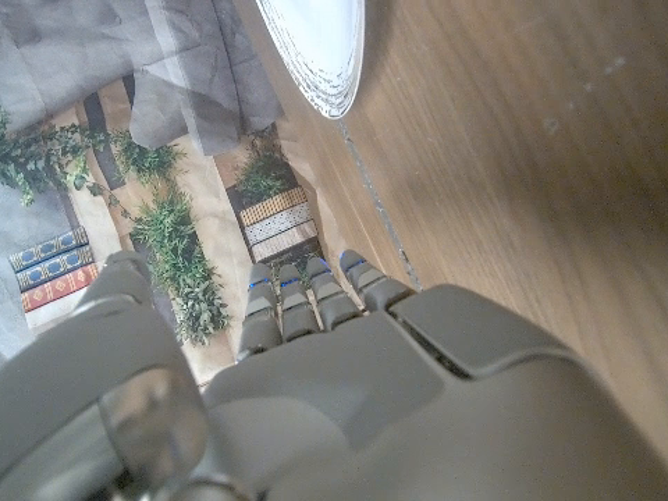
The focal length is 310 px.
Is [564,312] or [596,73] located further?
[564,312]

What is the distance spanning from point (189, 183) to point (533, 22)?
1.705 feet

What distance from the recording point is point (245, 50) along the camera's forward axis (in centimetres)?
55.2

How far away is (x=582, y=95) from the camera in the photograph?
0.324 ft

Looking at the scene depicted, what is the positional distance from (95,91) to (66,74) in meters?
0.062

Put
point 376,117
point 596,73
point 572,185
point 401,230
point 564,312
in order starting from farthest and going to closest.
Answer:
point 401,230 → point 376,117 → point 564,312 → point 572,185 → point 596,73

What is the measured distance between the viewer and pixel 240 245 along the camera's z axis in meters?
0.528

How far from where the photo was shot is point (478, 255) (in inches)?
7.29

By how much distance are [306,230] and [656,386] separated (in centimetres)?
46.3

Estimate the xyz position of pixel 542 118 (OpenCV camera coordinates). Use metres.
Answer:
(0.066, -0.039, 0.113)

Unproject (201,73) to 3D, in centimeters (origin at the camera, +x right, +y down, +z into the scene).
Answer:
(-24.8, -30.2, 55.4)

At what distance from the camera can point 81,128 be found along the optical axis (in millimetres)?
501

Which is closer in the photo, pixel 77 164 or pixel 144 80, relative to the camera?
pixel 77 164

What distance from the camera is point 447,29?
0.431 ft

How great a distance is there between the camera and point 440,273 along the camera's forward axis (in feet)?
0.804

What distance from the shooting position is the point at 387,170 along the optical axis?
249 mm

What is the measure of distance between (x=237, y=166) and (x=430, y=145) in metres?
0.421

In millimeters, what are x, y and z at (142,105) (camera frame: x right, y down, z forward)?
(-348, -243, 527)

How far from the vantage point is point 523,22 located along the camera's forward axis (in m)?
0.104

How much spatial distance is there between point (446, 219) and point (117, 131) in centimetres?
57.0

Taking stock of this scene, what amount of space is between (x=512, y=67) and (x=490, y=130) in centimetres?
2.5

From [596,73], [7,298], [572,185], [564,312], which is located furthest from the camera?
[7,298]

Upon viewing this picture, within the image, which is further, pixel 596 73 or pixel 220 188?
pixel 220 188
